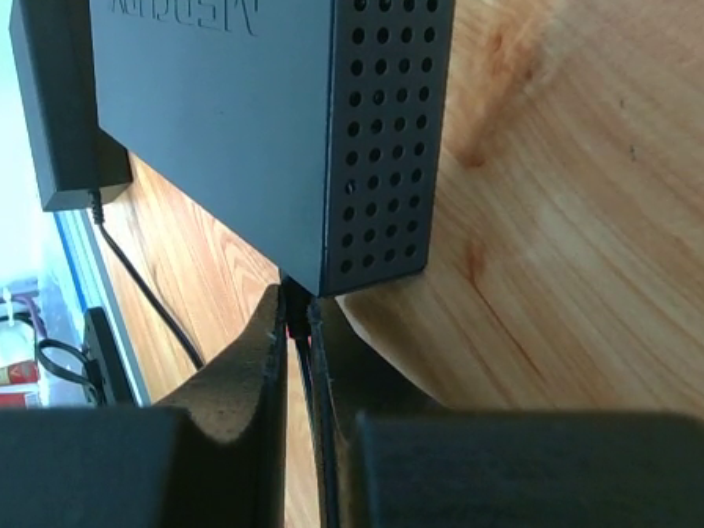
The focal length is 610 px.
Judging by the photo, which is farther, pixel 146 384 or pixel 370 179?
pixel 146 384

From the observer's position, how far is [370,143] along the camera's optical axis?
0.10m

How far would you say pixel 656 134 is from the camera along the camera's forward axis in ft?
0.26

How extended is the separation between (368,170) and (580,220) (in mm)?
34

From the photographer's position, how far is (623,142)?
0.08 m

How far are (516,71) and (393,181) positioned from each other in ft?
0.09

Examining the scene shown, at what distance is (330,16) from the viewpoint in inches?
3.51

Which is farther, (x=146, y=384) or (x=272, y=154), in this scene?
(x=146, y=384)

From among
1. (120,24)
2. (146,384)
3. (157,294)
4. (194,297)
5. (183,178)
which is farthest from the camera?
(146,384)

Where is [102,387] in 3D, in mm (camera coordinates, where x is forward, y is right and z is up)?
(380, -157, -78)

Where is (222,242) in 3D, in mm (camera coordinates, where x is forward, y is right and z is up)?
(208, -45, 7)

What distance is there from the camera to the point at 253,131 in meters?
0.12

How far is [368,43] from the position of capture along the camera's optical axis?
0.09m

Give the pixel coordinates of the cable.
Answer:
[304, 357]

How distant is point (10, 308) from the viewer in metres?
0.63

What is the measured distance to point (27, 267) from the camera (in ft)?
2.10

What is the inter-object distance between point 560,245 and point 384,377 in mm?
34

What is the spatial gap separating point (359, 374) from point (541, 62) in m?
0.05
